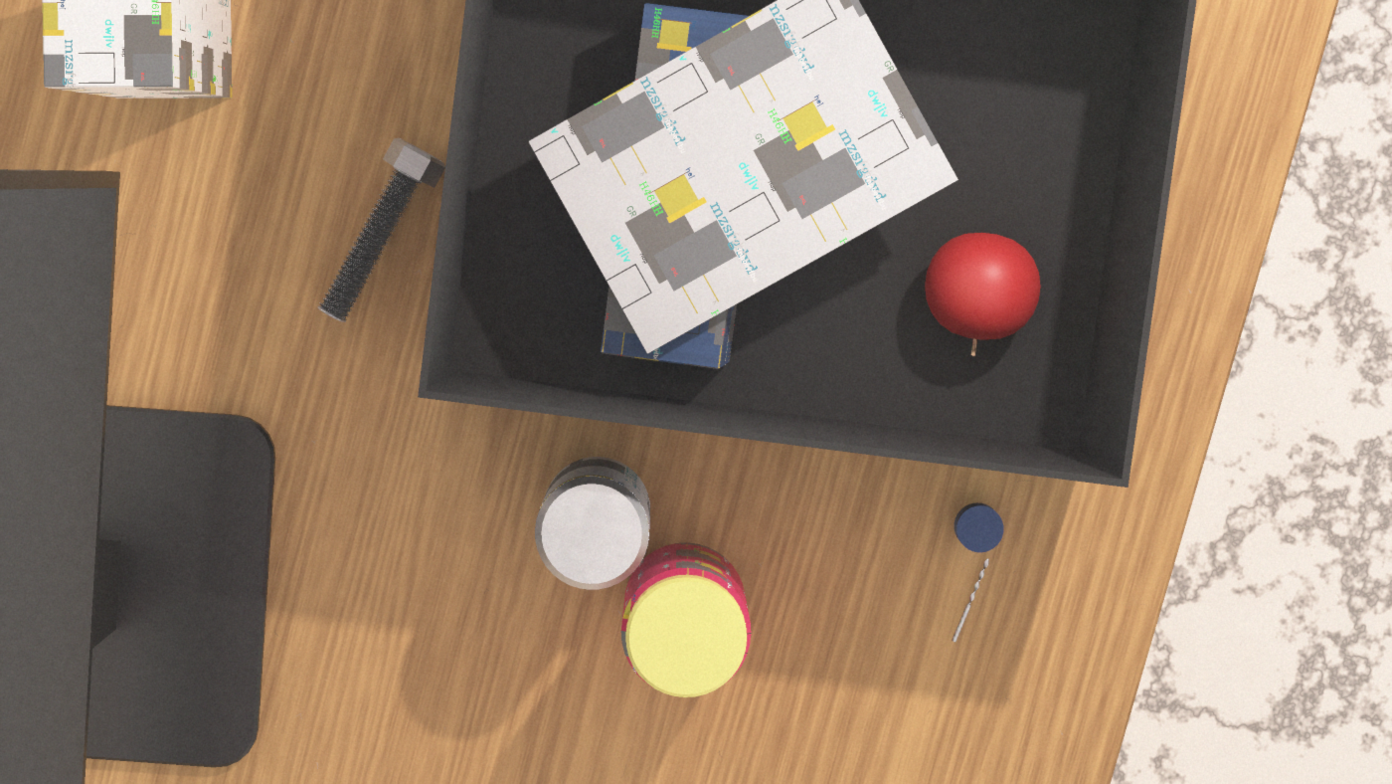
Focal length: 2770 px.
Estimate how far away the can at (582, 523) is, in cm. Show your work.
Physical size: about 6.5 cm
Edge pixels: (536, 523), (649, 523)
Size in the image = 649 - 536 = 113 px
Depth = focal length * physical size / size in the image = 2770 * 6.5 / 113 = 159.3 cm
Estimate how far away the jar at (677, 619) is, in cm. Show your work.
Physical size: about 7.2 cm
Edge pixels: (622, 619), (749, 619)
Size in the image = 749 - 622 = 127 px
Depth = focal length * physical size / size in the image = 2770 * 7.2 / 127 = 157.0 cm
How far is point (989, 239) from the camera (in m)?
1.654
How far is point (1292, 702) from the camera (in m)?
2.536
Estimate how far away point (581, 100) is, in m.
1.696
